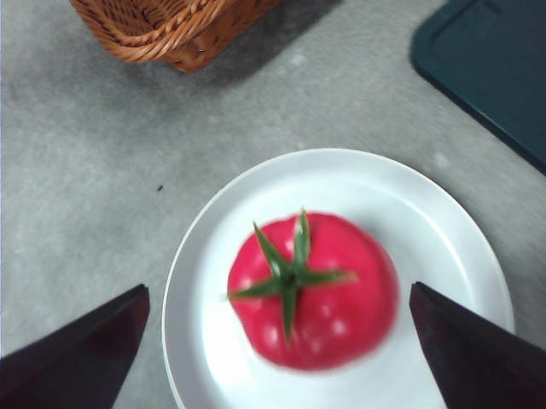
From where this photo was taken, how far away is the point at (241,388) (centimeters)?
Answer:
about 21.8 centimeters
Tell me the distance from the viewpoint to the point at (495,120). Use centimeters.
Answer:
about 22.9 centimeters
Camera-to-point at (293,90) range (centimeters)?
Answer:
about 27.4 centimeters
